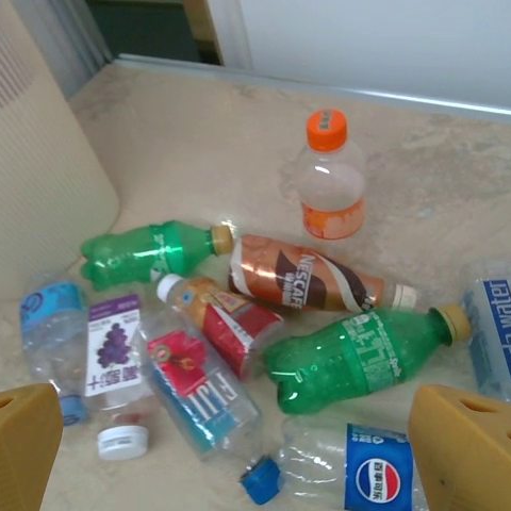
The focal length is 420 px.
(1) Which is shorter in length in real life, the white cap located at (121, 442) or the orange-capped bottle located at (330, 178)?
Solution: white cap
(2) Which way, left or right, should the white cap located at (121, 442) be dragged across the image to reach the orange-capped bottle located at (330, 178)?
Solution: right
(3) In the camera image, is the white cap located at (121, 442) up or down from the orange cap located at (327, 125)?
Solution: down
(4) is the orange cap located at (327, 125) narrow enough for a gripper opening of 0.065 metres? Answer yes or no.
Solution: Yes.
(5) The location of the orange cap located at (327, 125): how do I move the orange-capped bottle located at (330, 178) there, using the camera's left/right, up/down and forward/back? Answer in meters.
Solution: 0.009 left, 0.035 up and 0.027 back
